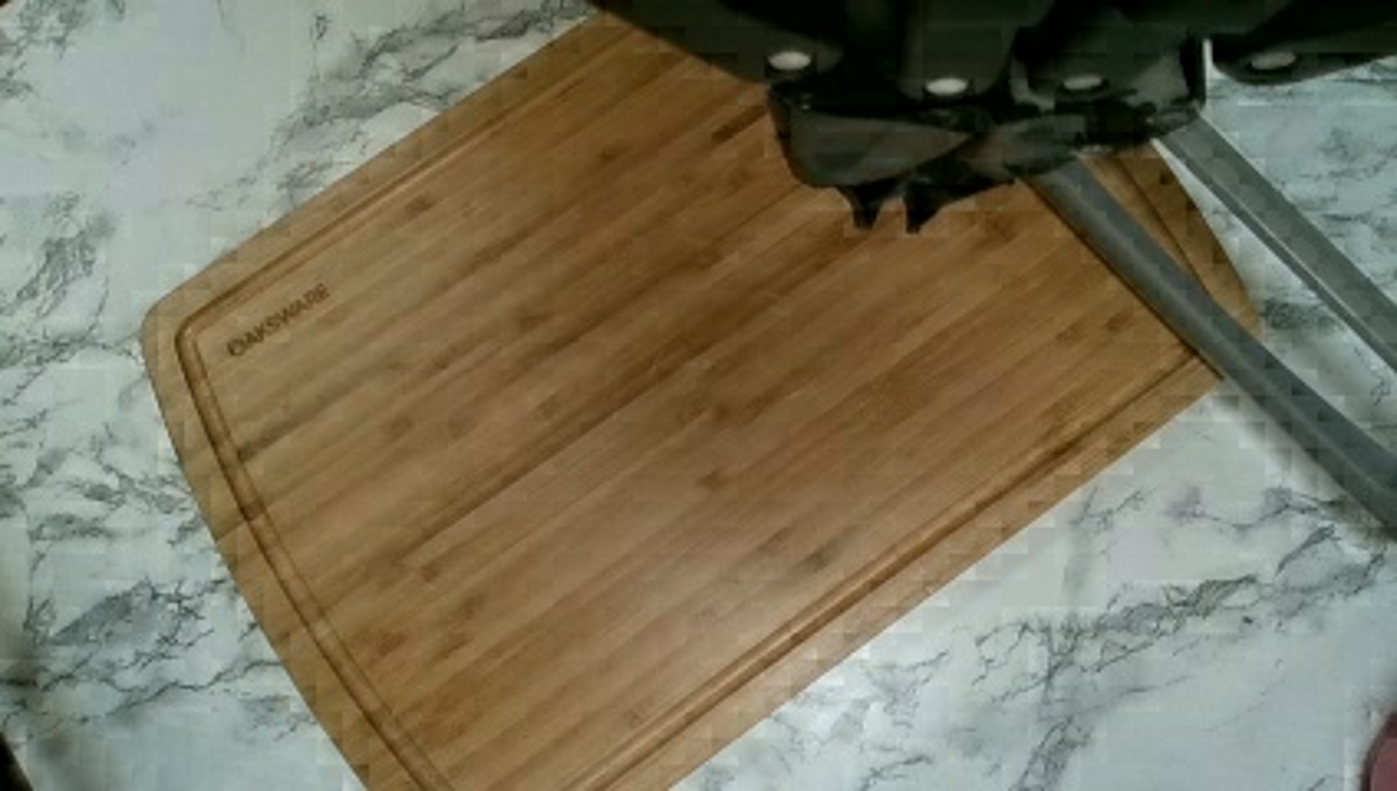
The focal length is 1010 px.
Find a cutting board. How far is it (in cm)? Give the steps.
Pixel: (660, 443)
Endpoints: (445, 112), (843, 655)
Apparent size = √((843 - 445)² + (655 - 112)²) = 673 px
Physical size ≈ 29.6 cm
Distance from the camera = focal length × physical size / apparent size = 1010 × 29.6 / 673 = 44.4 cm
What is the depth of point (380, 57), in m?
0.478
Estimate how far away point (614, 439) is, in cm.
42.5
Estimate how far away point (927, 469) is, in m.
0.417
